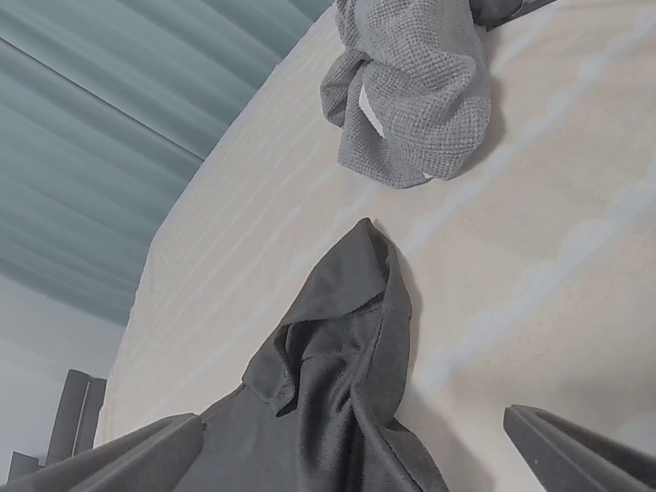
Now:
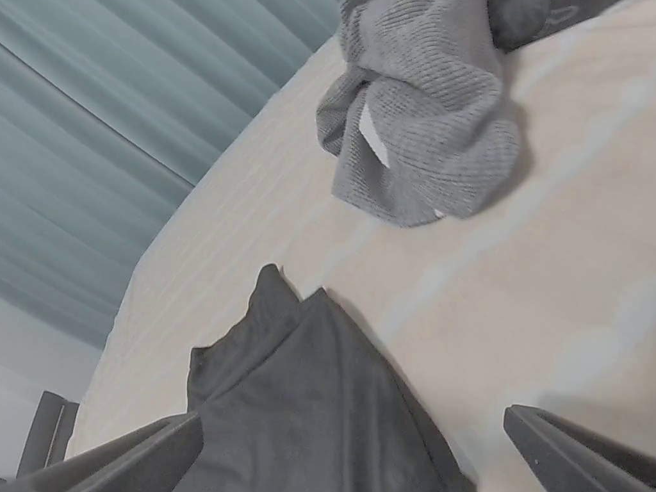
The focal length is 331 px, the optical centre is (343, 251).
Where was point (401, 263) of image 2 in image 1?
[398, 218]
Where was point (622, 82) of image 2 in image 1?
[582, 59]
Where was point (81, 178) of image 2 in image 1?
[90, 161]
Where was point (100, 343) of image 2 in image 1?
[122, 318]
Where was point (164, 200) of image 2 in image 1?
[173, 174]
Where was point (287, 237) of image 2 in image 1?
[299, 202]
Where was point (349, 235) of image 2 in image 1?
[354, 197]
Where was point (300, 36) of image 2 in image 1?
[298, 6]
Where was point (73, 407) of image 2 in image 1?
[100, 383]
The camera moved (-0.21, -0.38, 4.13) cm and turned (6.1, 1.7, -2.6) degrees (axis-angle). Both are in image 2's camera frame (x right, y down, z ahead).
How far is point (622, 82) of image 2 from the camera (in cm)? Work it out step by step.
In image 1: (582, 59)
Lens distortion: too large to triangulate
Depth ≈ 13.1 cm
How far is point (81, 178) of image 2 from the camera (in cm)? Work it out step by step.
In image 1: (90, 161)
Lens distortion: too large to triangulate
Depth ≈ 130.8 cm
